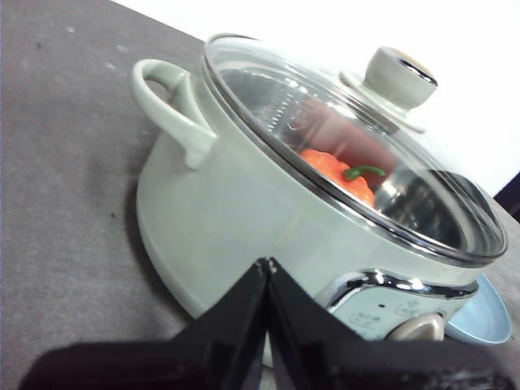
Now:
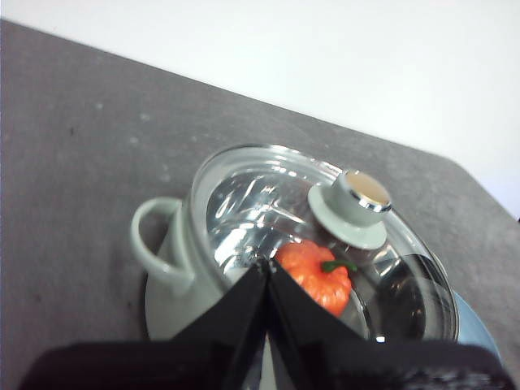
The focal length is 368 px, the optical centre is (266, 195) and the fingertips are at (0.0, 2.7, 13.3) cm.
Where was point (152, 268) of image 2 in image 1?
[164, 117]
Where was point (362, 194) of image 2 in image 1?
[412, 63]
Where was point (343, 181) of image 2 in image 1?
[388, 51]
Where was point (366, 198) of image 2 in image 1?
[417, 67]
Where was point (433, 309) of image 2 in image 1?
[468, 225]
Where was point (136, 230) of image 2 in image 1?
[140, 76]
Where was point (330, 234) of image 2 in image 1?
[367, 115]
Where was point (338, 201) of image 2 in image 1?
[381, 74]
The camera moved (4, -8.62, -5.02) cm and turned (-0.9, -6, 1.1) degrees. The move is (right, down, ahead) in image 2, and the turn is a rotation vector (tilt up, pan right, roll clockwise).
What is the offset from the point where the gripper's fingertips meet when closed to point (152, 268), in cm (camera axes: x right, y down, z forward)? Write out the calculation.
Match in image 1: (164, 117)
Lens distortion: small
Without the rotation = (164, 117) rotated by (0.9, 6, -1.1) degrees = (203, 114)
Disparity in y = 114 - 268 = -154 px
Pixels from centre = 114 - 195 = -81 px
Depth = (focal length * move down - pixels from centre * move ahead) / disparity = (368 * (-8.62) - (-81) * (-5.02)) / (-154) = (-3172.16 - 406.62) / (-154) = -3578.78 / (-154) = 23.2 cm
Right of the camera = (x - centre x) * depth / focal length = (152 - 266) * 23.2 / 368 = -7.2 cm
Down from the camera = (y - centre y) * depth / focal length = (268 - 195) * 23.2 / 368 = 4.6 cm
From the fingertips = (right, down, depth) - fingertips = (-7.2, 4.6, 23.2) - (0.0, 2.7, 13.3) = (-7.2, 1.9, 9.9) cm
Would closing now pinch that exact spot? no
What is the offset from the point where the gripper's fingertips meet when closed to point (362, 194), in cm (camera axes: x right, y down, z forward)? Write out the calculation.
Match in image 1: (412, 63)
Lens distortion: small
Without the rotation = (412, 63) rotated by (0.9, 6, -1.1) degrees = (457, 46)
Disparity in y = 46 - 194 = -148 px
Pixels from centre = 46 - 195 = -149 px
Depth = (focal length * move down - pixels from centre * move ahead) / disparity = (368 * (-8.62) - (-149) * (-5.02)) / (-148) = (-3172.16 - 747.98) / (-148) = -3920.14 / (-148) = 26.5 cm
Right of the camera = (x - centre x) * depth / focal length = (362 - 266) * 26.5 / 368 = 6.9 cm
Down from the camera = (y - centre y) * depth / focal length = (194 - 195) * 26.5 / 368 = -0.1 cm
From the fingertips = (right, down, depth) - fingertips = (6.9, -0.1, 26.5) - (0.0, 2.7, 13.3) = (6.9, -2.8, 13.2) cm
Would closing now pinch that exact spot? no
